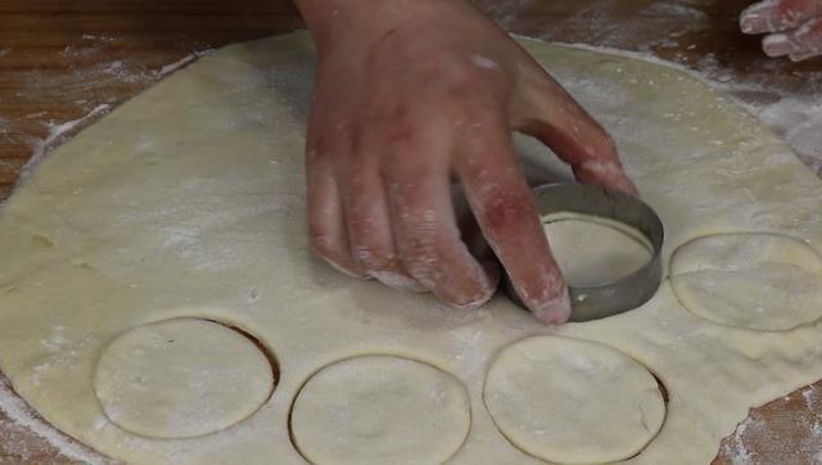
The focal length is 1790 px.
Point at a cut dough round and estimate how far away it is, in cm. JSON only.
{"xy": [181, 379], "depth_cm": 79.9}
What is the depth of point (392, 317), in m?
0.829
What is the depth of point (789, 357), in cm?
81.9
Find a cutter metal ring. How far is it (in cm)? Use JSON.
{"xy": [609, 211], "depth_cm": 85.7}
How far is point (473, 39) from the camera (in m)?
0.828
